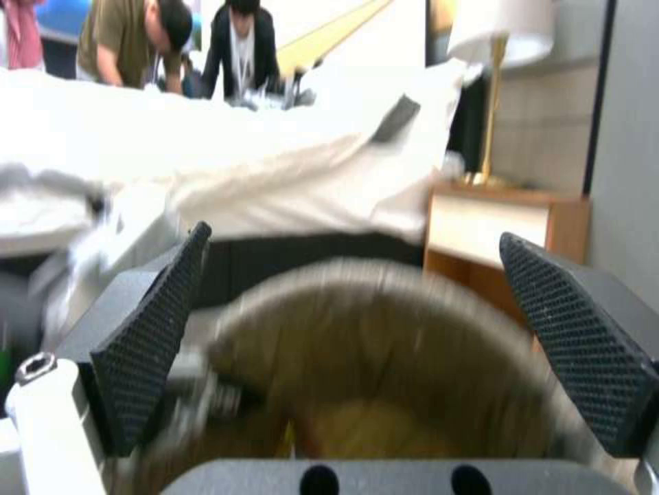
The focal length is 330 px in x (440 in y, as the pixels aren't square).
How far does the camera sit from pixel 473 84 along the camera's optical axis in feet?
4.145

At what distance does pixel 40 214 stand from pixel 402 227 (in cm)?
90.2

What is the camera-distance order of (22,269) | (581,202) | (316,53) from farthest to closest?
(316,53), (581,202), (22,269)

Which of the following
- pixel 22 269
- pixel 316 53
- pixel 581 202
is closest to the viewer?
pixel 22 269

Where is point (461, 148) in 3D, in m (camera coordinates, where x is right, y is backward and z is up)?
(0.515, -1.317, 0.293)

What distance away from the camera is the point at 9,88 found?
1.997 ft

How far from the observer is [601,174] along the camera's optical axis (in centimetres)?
99.6

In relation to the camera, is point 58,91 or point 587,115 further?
point 587,115

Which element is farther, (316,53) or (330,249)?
(316,53)

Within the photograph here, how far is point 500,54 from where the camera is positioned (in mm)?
1059

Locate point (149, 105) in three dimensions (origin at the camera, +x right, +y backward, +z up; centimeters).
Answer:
(-38.8, -71.0, 22.9)

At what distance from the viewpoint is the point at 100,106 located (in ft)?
2.135

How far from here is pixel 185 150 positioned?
678 millimetres

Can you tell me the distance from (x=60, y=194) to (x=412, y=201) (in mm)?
913

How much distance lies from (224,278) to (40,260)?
35.5 cm

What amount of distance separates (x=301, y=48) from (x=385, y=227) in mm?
1618

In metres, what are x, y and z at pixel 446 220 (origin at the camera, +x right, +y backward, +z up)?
(0.370, -1.075, 0.066)

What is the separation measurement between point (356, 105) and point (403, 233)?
1.122ft

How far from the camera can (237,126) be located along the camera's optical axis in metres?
0.754

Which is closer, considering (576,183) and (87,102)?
(87,102)

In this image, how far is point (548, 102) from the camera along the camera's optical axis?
109.1cm

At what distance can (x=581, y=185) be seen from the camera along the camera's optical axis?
1.035 m

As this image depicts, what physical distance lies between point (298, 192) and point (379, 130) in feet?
1.246
